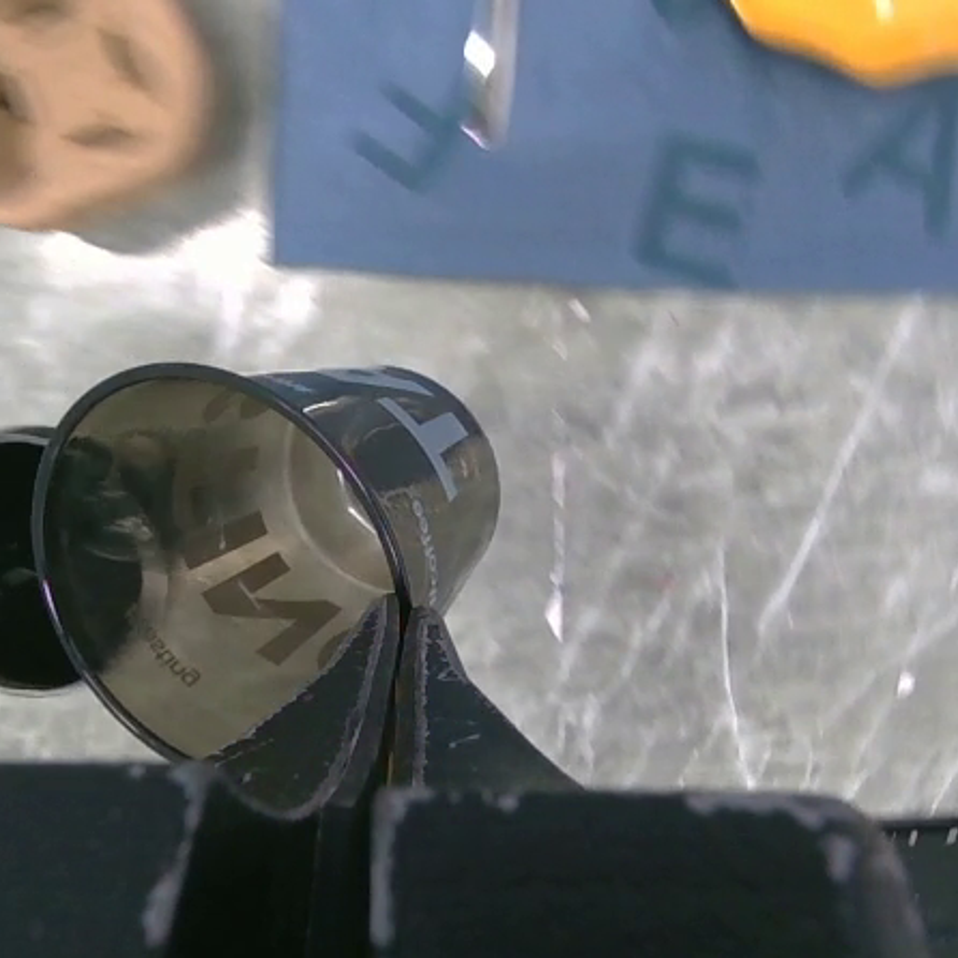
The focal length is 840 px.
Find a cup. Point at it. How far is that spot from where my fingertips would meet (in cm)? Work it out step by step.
Where the fingertips would meet: pixel (410, 621), depth ≈ 14.9 cm
Cup: pixel (282, 499), depth ≈ 22.5 cm
Forward = object depth − fingertip depth = 22.5 − 14.9 = 7.6 cm
Right of the fingertips ≈ -3.7 cm
Down from the fingertips ≈ -2.3 cm
Straight-line distance = √(forward² + right² + down²) = √(7.6² + (-3.7)² + (-2.3)²) = 8.8 cm
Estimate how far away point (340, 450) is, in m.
0.149
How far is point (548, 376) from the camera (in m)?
0.372
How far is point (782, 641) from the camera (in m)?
0.404
